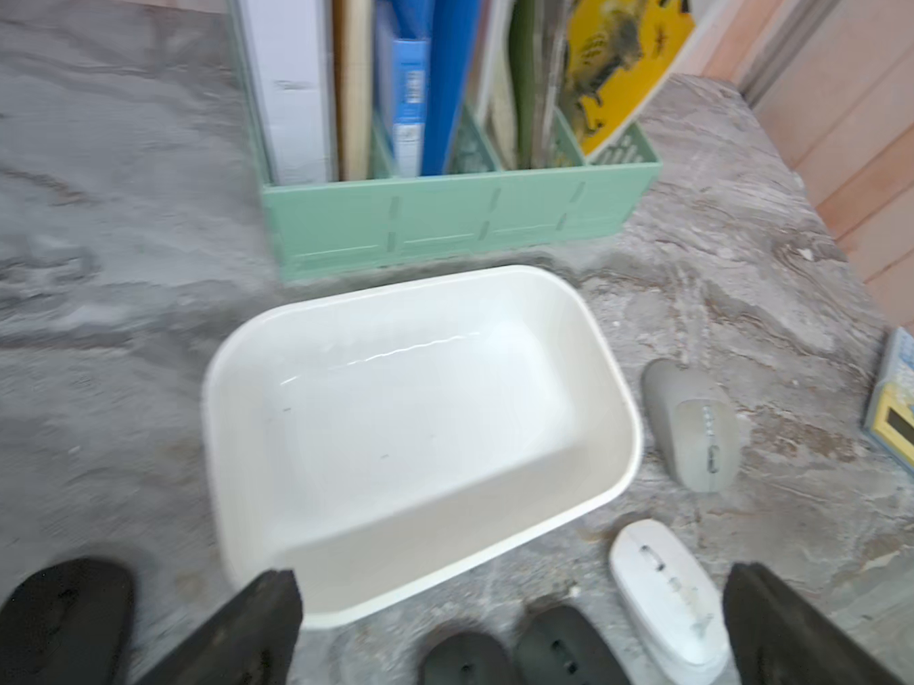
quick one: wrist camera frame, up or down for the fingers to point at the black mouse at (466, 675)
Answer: down
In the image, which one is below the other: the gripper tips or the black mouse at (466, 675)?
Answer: the black mouse at (466, 675)
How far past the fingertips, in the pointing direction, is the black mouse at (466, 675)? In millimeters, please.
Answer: 81
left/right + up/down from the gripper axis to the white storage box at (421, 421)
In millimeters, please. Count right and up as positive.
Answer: [-64, -117]
